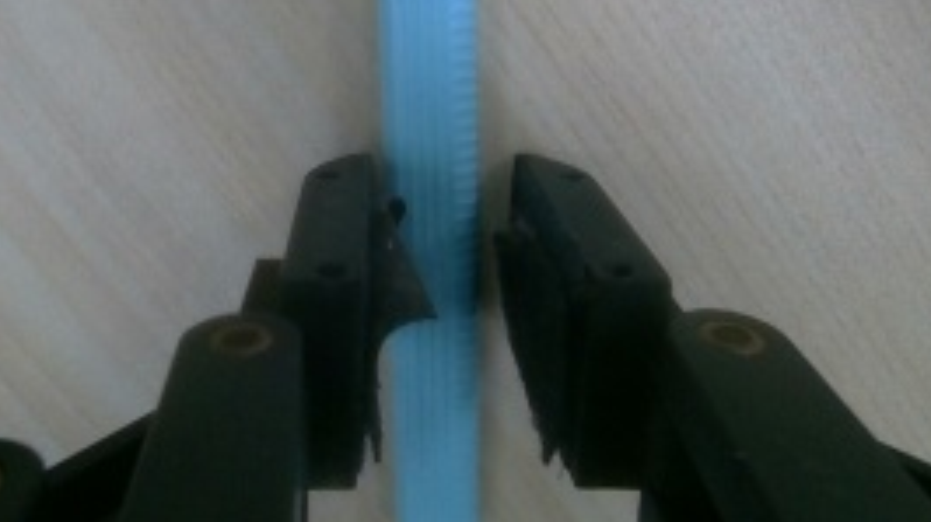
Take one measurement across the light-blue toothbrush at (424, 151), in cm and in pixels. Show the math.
Actual size ≈ 1.2 cm
Edges: (386, 153), (477, 150)
Size in the image = √((477 − 386)² + (153 − 150)²) = 91 px
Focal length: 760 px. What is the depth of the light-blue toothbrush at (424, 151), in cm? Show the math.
Depth = focal length × actual size / size in the image = 760 × 1.2 / 91 = 10.0 cm
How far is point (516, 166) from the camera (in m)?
0.100
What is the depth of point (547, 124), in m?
0.101
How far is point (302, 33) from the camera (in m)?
0.102
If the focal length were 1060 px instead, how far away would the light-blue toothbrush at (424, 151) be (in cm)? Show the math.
Depth = focal length × actual size / size in the image = 1060 × 1.2 / 91 = 14.0 cm
